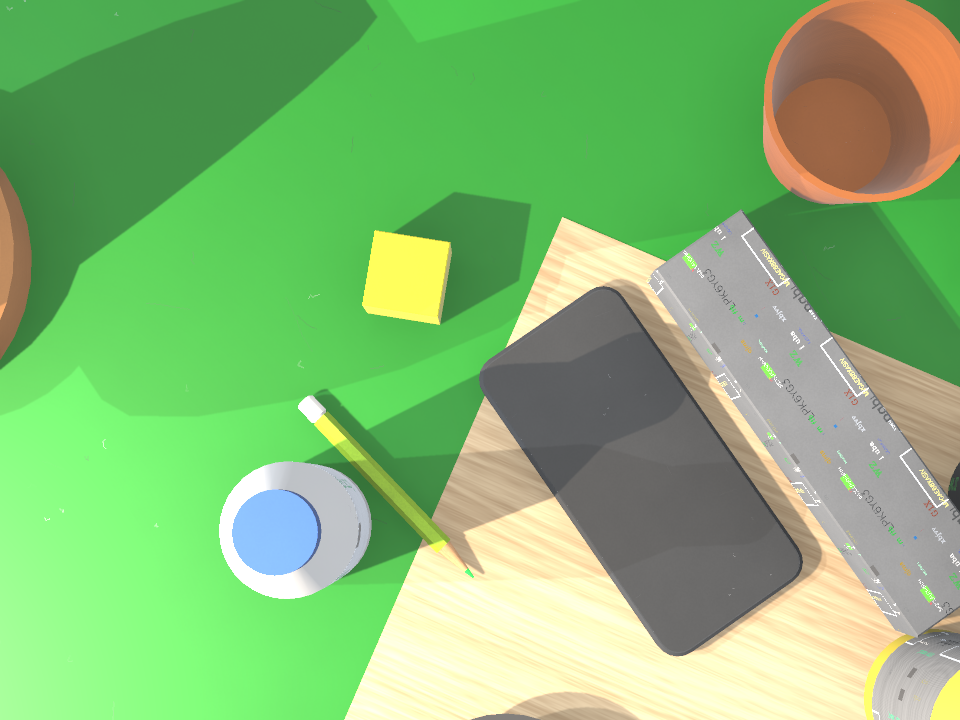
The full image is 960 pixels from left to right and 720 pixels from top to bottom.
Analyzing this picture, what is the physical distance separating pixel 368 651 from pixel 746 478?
0.572ft

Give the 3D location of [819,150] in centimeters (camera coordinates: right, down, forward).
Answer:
(14.5, -9.0, 71.2)

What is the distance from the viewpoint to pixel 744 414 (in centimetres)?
70.0

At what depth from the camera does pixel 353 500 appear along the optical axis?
63.8 centimetres

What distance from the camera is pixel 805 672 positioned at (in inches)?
27.52

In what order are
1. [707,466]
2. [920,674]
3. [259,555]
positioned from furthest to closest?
[707,466]
[920,674]
[259,555]

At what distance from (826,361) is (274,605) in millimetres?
250

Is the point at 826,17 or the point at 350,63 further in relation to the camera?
the point at 350,63

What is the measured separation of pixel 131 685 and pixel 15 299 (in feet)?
0.553

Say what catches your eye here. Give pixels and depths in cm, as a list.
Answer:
- cup (862, 102): 71.4 cm
- bottle (294, 528): 58.2 cm

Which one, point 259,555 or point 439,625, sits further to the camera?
point 439,625

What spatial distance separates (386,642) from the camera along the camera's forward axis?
2.298 ft

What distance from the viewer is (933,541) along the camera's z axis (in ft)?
2.185

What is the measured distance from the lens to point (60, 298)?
2.338ft

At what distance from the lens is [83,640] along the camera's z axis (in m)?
0.701

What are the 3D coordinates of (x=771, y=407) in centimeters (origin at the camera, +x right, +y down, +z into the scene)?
(11.7, 1.9, 67.0)

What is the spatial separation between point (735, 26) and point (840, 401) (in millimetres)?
172

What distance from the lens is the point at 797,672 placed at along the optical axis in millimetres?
699
